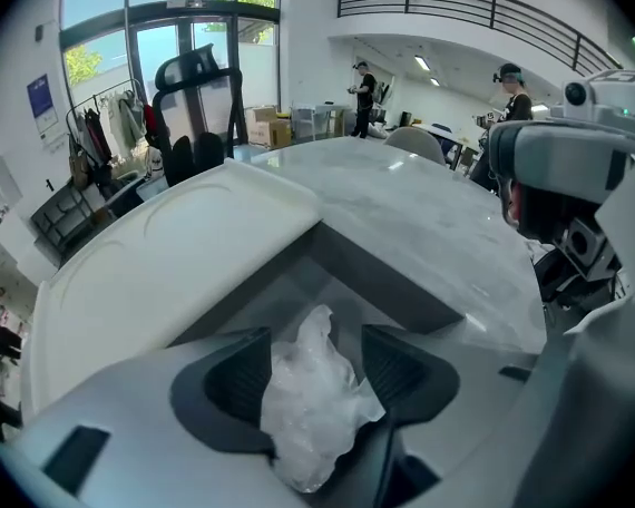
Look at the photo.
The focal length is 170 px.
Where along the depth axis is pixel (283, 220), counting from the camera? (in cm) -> 11.2 cm or so.
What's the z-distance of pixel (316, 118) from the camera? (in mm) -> Around 2998 mm.
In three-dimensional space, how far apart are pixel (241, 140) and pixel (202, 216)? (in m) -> Around 3.557 m, point to point.
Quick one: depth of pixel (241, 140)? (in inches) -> Roughly 103.8 in from the viewpoint.
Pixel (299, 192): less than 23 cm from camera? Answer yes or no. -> Yes.
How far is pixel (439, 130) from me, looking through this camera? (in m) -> That's 1.411 m.
